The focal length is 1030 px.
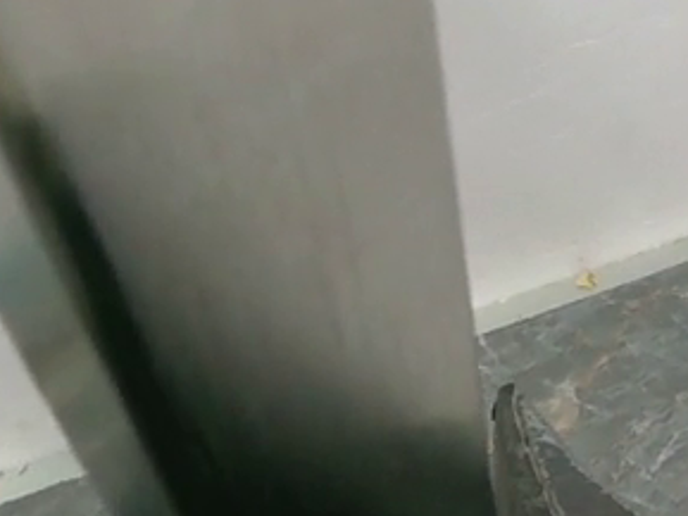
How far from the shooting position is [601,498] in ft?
0.33

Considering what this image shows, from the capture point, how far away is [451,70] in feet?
1.30

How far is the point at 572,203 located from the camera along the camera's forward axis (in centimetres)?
45.3

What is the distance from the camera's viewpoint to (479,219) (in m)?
0.44

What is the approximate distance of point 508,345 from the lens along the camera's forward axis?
0.43 m

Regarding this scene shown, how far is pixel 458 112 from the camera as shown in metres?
0.41

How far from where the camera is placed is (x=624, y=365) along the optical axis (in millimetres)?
418
